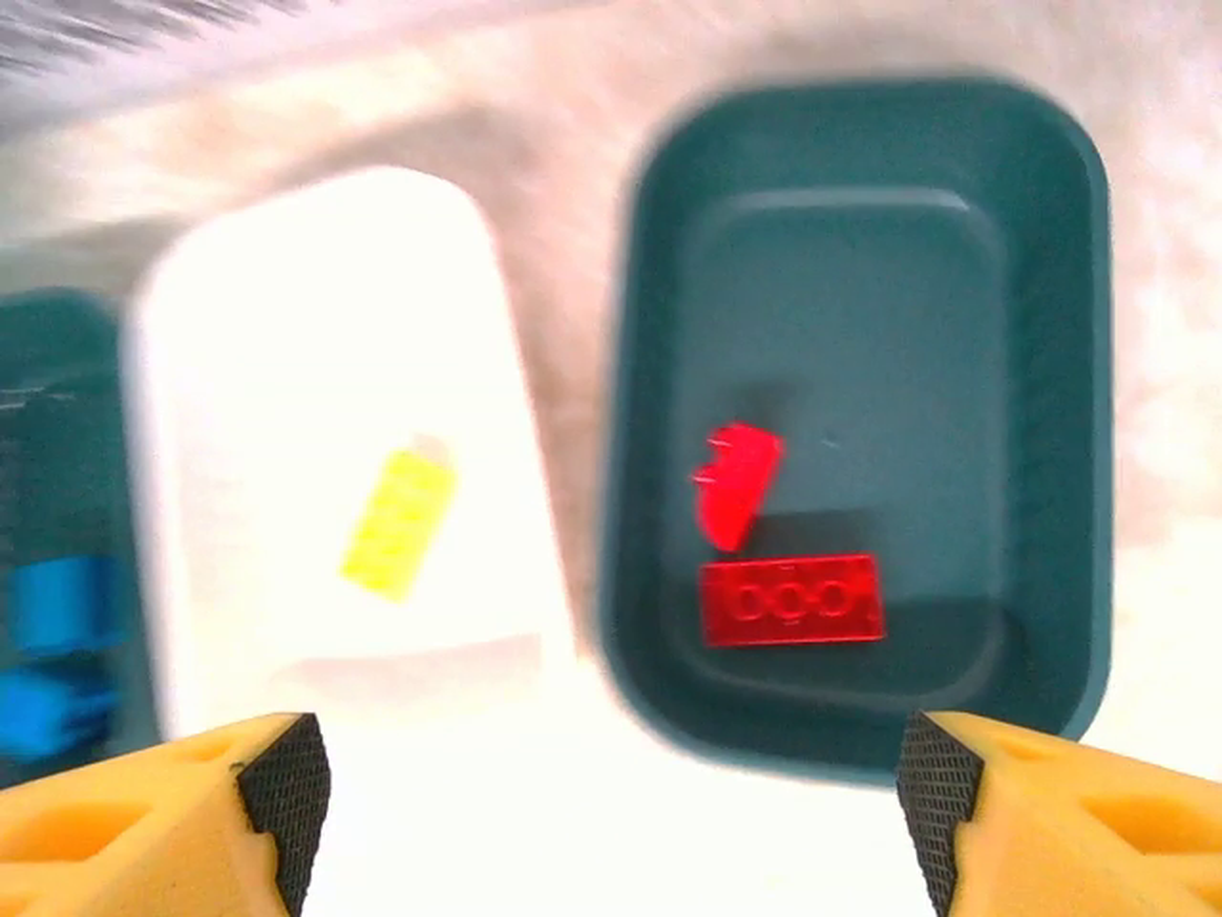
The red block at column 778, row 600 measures 3 centimeters across.
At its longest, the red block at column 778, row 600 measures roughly 7 centimeters.
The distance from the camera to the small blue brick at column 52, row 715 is 34 centimeters.
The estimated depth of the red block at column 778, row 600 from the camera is 29 centimeters.
